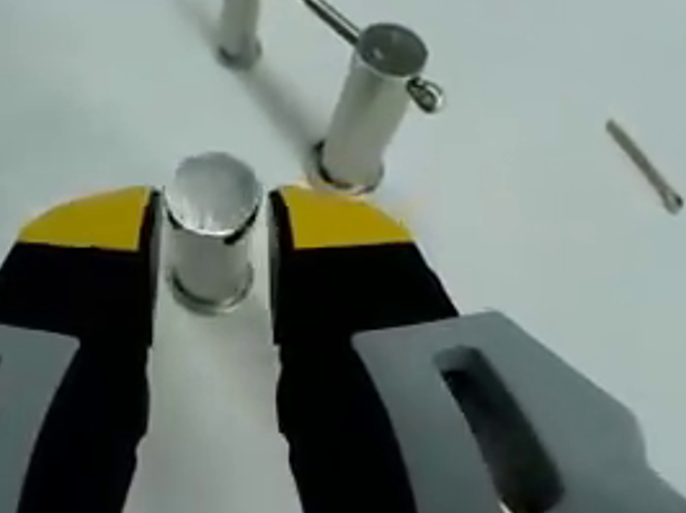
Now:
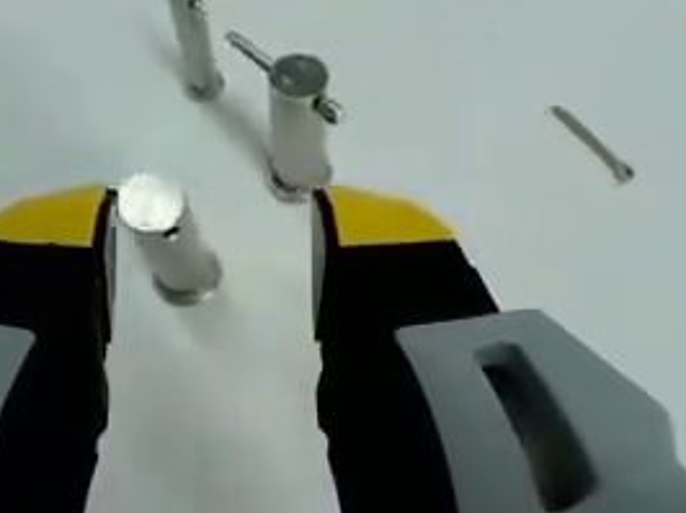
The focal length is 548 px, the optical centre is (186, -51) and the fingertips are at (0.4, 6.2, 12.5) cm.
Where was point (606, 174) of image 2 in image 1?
[655, 199]
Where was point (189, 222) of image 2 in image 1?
[250, 227]
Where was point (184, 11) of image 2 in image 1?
out of view
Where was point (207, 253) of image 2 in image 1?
[246, 261]
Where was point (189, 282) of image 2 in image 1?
[221, 290]
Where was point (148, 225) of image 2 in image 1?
[207, 228]
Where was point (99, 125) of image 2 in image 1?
[104, 86]
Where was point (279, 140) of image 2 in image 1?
[341, 126]
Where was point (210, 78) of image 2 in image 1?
[247, 43]
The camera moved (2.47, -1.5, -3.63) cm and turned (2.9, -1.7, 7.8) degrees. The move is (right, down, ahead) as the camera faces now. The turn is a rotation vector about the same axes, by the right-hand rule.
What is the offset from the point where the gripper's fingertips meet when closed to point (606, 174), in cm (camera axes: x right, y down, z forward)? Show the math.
In image 1: (655, 199)
Lens distortion: too large to triangulate
Depth ≈ 16.6 cm
Right of the camera ≈ 17.7 cm
Down from the camera ≈ 9.5 cm
From the fingertips = (right, down, depth) - fingertips = (17.7, 9.5, 16.6) - (0.4, 6.2, 12.5) = (17.3, 3.3, 4.1) cm
Is that point where the fingertips would close? no
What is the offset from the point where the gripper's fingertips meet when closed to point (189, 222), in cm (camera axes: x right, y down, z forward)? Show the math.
In image 1: (250, 227)
Lens distortion: large, but it mostly cancels out here
Corrected for the turn = (250, 227) rotated by (-2.9, 1.7, -7.8) degrees = (309, 251)
Shift in x = 309 - 189 = 120 px
Pixels from centre = 309 - 186 = 123 px
Depth = (focal length · move right - pixels from centre · move ahead) / shift = (548 · 2.47 - 123 · (-3.63)) / 120 = (1353.56 - (-446.49)) / 120 = 1800.05 / 120 = 15.0 cm
Right of the camera ≈ 0.1 cm
Down from the camera ≈ 8.2 cm
From the fingertips = (right, down, depth) - fingertips = (0.1, 8.2, 15.0) - (0.4, 6.2, 12.5) = (-0.3, 2.0, 2.5) cm
Is that point where the fingertips would close? no
